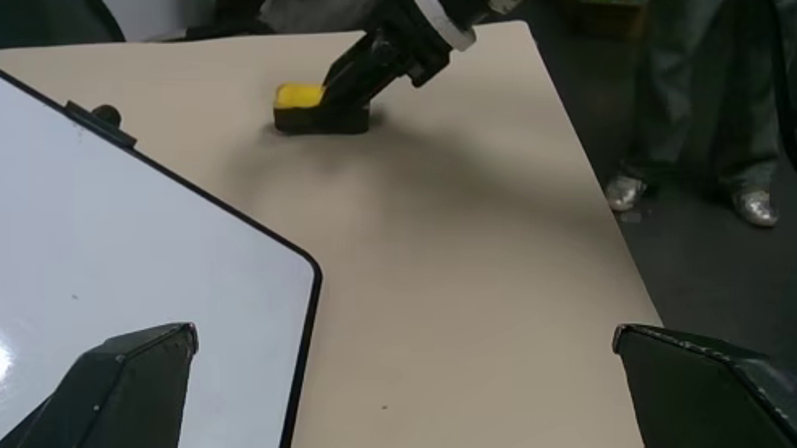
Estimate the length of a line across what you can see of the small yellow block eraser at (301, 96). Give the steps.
Physical size: about 3.4 cm
Edges: (277, 96), (322, 96)
Size in the image = 322 - 277 = 45 px
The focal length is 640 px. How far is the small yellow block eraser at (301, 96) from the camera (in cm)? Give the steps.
Depth = focal length * physical size / size in the image = 640 * 3.4 / 45 = 48.4 cm
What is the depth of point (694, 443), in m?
0.08
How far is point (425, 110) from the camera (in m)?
0.47
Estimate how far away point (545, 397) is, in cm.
25.8
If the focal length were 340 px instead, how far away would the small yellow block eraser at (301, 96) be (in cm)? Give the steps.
Depth = focal length * physical size / size in the image = 340 * 3.4 / 45 = 25.7 cm
